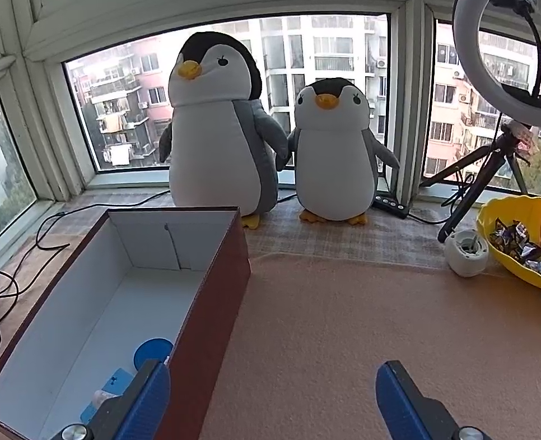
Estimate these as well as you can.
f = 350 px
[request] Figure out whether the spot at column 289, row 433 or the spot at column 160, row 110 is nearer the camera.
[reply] the spot at column 289, row 433
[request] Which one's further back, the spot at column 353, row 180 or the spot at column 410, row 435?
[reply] the spot at column 353, row 180
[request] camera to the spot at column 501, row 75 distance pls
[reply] 43.3 cm
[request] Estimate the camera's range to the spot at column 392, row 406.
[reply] 9.0 cm
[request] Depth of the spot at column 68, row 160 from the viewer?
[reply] 68.8 cm
